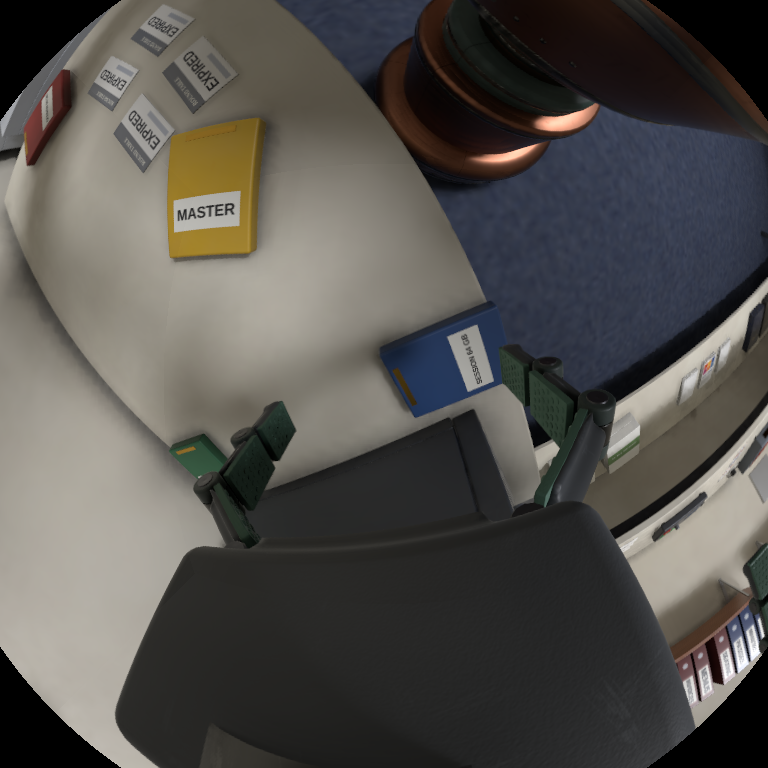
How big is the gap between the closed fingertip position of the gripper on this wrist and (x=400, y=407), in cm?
15.0

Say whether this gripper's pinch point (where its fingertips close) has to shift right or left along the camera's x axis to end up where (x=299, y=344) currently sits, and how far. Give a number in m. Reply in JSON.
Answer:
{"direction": "left", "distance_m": 0.088}

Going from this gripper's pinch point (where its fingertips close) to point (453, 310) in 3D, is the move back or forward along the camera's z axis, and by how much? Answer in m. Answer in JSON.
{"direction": "forward", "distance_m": 0.082}

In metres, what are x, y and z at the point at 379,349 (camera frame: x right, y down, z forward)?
(-0.004, -0.033, 0.268)

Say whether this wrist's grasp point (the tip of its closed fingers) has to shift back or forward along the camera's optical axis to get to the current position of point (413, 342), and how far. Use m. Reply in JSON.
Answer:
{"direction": "forward", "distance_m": 0.081}

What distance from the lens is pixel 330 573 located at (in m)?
0.039

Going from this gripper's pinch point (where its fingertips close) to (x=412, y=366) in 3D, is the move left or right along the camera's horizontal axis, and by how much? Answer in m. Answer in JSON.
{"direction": "right", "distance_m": 0.023}

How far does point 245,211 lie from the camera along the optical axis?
0.176 m

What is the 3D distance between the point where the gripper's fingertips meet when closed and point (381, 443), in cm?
19.5

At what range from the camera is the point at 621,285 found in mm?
883

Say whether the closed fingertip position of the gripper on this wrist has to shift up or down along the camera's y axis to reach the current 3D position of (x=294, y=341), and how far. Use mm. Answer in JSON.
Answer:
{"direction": "up", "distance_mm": 47}

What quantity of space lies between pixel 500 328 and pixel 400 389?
115 millimetres

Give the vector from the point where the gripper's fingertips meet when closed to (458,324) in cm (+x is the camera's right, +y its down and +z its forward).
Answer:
(6.3, -5.8, 7.1)

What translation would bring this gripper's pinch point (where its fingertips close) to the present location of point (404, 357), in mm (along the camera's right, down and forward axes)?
(15, -29, 90)

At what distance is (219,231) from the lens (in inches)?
7.17

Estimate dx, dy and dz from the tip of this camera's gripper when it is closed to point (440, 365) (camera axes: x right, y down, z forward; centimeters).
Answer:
(5.0, -2.3, 9.6)

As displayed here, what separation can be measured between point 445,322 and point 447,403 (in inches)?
3.55

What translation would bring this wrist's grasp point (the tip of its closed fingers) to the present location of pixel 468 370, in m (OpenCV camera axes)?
(0.080, -0.018, 0.100)

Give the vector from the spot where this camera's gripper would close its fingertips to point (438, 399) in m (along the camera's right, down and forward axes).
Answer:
(0.053, 0.011, 0.120)

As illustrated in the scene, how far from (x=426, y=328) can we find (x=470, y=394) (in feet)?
0.287
